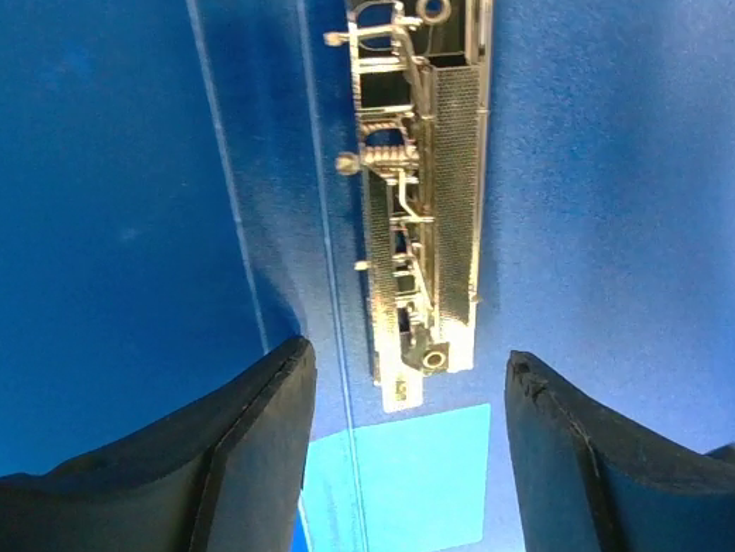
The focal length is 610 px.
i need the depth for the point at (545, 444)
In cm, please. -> It's 9.5 cm away.
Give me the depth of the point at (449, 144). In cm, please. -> 12.9 cm.
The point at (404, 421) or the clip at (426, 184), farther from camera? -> That would be the point at (404, 421).
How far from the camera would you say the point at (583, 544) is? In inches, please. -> I'd say 2.8 in.
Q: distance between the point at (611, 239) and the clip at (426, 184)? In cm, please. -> The distance is about 5.8 cm.
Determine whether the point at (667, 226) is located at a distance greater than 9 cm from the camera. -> yes
